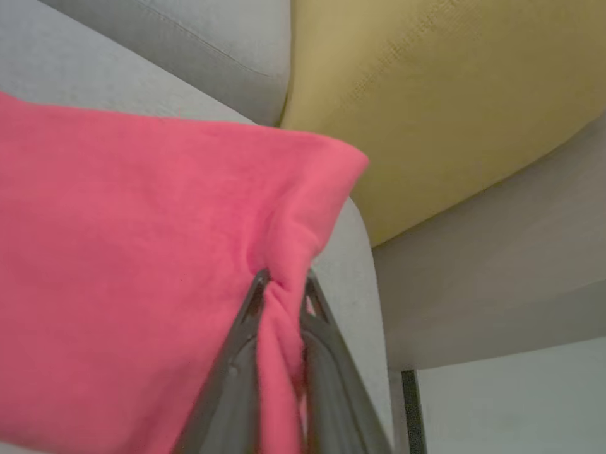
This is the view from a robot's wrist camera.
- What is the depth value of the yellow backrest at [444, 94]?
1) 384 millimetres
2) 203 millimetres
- 1)
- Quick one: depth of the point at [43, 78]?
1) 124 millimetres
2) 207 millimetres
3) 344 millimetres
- 2)
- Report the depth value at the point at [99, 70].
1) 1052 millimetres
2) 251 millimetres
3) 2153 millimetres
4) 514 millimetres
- 2)
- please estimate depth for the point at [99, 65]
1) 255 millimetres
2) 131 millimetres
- 1)
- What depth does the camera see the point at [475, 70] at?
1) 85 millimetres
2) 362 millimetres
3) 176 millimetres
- 2)
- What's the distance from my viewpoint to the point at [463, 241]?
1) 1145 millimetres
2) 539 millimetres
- 2)
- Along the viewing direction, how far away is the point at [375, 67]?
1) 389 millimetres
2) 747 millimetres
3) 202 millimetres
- 1)
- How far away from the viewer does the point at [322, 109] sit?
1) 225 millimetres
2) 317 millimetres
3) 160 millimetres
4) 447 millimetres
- 4)
